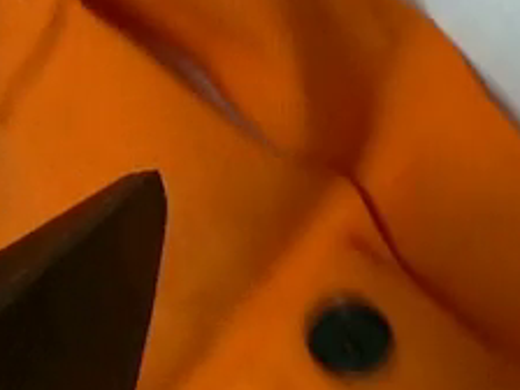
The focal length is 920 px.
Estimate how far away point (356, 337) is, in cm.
20.4
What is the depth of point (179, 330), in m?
0.216
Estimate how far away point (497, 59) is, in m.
0.200
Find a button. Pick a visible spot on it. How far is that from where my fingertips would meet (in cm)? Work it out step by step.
Where the fingertips would meet: pixel (350, 190), depth ≈ 14.9 cm
Button: pixel (347, 335), depth ≈ 20.5 cm
Forward = object depth - fingertip depth = 20.5 - 14.9 = 5.6 cm
Right of the fingertips ≈ -0.3 cm
Down from the fingertips ≈ 4.0 cm
Total distance = √(forward² + right² + down²) = √(5.6² + (-0.3)² + 4.0²) = 6.9 cm
